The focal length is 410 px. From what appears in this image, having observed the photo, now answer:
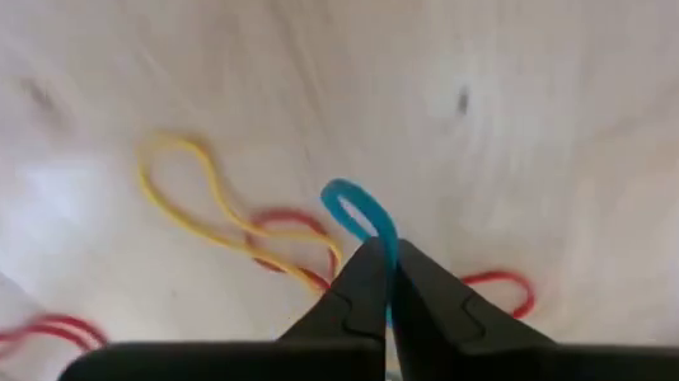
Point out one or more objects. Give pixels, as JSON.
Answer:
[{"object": "blue rubber band", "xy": [357, 211]}]

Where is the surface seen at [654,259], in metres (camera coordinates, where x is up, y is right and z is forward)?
(-0.029, 0.133, 0.169)

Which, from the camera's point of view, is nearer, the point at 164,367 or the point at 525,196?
the point at 164,367

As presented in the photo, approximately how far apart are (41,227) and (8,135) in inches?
1.69

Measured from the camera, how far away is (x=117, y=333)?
0.210 meters

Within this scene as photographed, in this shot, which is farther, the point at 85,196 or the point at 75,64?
the point at 85,196

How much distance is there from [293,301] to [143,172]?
0.284 feet

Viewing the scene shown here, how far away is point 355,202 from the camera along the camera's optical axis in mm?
151

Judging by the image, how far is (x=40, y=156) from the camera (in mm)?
142

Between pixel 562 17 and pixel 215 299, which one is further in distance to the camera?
pixel 215 299

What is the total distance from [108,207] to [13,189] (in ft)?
0.108

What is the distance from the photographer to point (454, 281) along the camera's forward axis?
0.079 m

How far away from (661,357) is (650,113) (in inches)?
4.83

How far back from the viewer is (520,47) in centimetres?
11.5

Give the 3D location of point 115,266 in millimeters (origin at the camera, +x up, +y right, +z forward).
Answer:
(-32, -95, 177)

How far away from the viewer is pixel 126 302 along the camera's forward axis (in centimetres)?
19.4

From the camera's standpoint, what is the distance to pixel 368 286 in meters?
0.076

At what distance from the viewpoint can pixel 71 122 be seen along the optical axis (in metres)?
0.133
